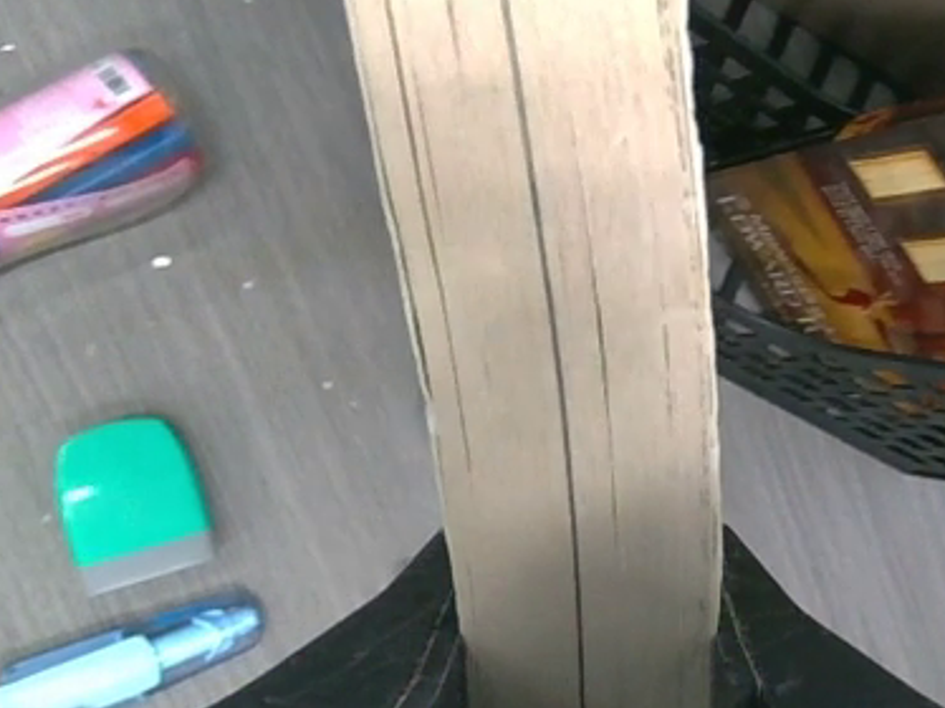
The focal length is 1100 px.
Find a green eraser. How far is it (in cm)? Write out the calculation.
Pixel: (130, 486)
Opposite edges: (106, 423), (153, 578)
Size in pixels = sqrt((153 - 106)^2 + (578 - 423)^2) = 162 px
Real size ≈ 5.3 cm
Distance from the camera = focal length * real size / size in pixels = 1100 * 5.3 / 162 = 36.0 cm
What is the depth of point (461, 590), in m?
0.10
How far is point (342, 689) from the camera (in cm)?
8.4
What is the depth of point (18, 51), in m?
0.35
